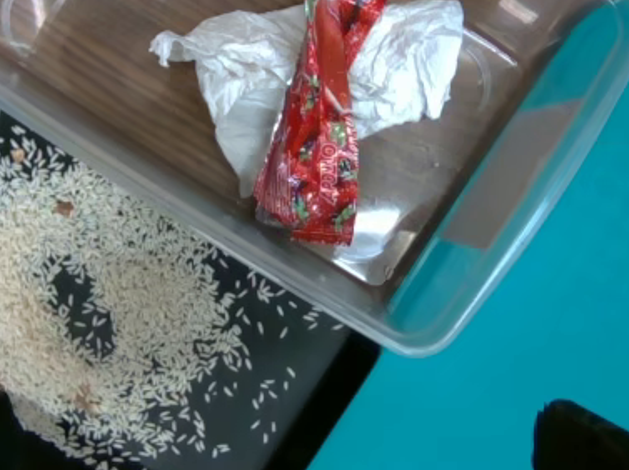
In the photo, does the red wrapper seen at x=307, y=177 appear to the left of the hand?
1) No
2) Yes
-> 1)
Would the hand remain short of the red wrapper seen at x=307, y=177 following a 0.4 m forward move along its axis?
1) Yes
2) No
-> 2)
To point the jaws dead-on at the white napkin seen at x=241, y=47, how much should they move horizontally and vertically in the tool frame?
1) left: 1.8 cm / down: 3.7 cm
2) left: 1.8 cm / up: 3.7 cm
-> 2)
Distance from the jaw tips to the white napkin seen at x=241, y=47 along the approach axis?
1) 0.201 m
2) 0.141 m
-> 1)
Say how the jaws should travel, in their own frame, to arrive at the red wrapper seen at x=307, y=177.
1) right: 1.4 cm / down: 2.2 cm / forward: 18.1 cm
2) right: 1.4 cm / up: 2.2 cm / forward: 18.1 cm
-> 1)
